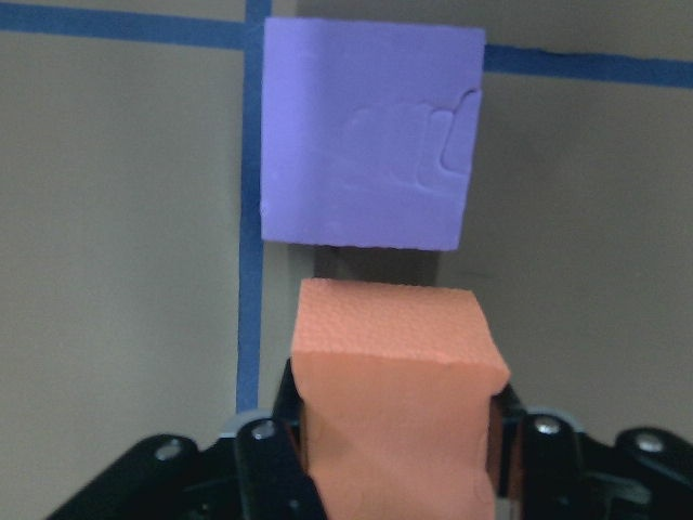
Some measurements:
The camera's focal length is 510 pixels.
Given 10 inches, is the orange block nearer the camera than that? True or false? true
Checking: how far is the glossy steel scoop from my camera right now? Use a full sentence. I'd need a view that shows the glossy steel scoop, and this one doesn't.
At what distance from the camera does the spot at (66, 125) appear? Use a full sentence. Relative to the camera, the spot at (66, 125) sits at a depth of 7.9 inches.
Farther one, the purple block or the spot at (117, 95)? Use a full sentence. Of the purple block and the spot at (117, 95), the one sitting further away is the spot at (117, 95).
